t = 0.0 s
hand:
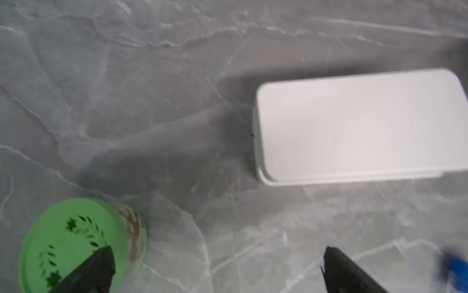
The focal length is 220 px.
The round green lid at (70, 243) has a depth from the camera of 0.139m.
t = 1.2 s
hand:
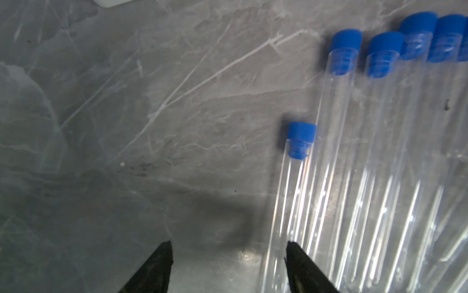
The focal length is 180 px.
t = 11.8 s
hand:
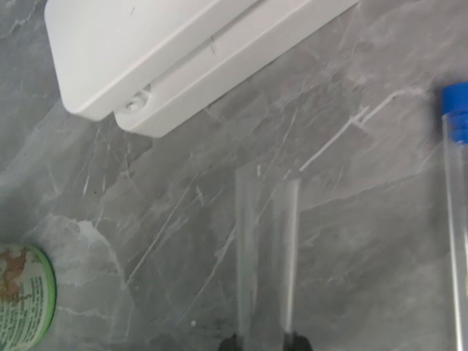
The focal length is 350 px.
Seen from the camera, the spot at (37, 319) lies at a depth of 0.227m.
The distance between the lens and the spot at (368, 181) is 0.147m.
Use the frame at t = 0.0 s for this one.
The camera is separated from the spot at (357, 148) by 0.146m.
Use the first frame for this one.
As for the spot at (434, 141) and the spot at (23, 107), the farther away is the spot at (23, 107).
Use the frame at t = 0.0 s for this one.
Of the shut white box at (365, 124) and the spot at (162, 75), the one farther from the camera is the spot at (162, 75).
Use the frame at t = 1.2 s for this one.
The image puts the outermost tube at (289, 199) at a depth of 0.118m.
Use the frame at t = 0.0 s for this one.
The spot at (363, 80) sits 0.157m from the camera.
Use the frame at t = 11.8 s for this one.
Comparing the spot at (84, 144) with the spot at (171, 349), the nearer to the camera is the spot at (171, 349).
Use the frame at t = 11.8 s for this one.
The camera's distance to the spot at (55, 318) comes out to 0.235m.
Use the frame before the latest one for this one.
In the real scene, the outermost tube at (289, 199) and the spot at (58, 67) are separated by 0.175m, point to point.
